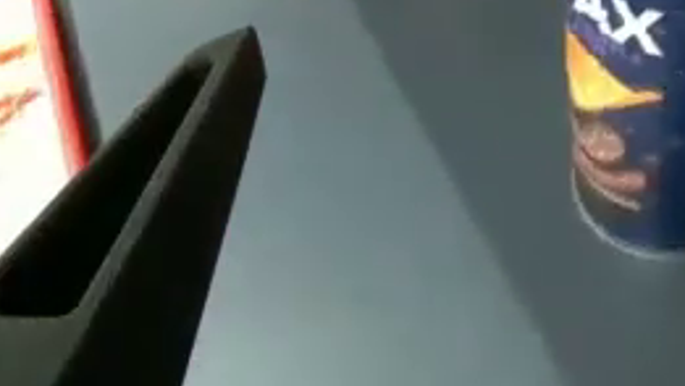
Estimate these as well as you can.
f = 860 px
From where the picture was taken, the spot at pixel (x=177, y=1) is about 17.6 in away.
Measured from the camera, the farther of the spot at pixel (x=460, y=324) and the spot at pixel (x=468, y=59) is the spot at pixel (x=468, y=59).
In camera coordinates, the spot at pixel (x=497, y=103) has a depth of 14.4 in.
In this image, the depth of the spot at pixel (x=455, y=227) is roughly 13.4 in.
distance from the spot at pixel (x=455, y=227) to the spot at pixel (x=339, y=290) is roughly 1.9 in
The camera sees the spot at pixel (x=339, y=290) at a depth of 13.4 in.
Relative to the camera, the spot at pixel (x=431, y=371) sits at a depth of 12.4 in.
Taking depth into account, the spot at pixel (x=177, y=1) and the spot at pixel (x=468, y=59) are 6.1 in apart.
